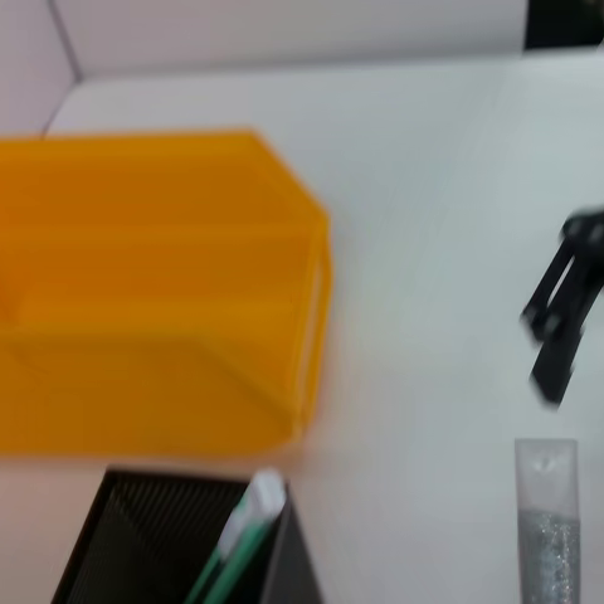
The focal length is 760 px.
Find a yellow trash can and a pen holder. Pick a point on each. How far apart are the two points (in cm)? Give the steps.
Yellow trash can: pixel (151, 271), depth ≈ 47.7 cm
Pen holder: pixel (146, 544), depth ≈ 32.4 cm
Difference across the image ≈ 12.8 cm
Depth difference = 47.7 − 32.4 = 15.3 cm
Distance = √(difference across the image² + depth difference²) = √(12.8² + 15.3²) = 19.9 cm
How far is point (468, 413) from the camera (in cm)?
42.6
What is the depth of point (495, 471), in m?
0.40
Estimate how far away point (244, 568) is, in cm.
29.3
